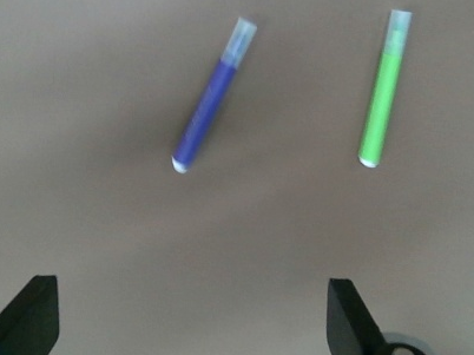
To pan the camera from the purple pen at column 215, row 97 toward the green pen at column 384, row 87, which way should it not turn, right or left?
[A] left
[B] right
A

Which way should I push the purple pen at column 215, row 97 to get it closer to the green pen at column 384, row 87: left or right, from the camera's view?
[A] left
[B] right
B

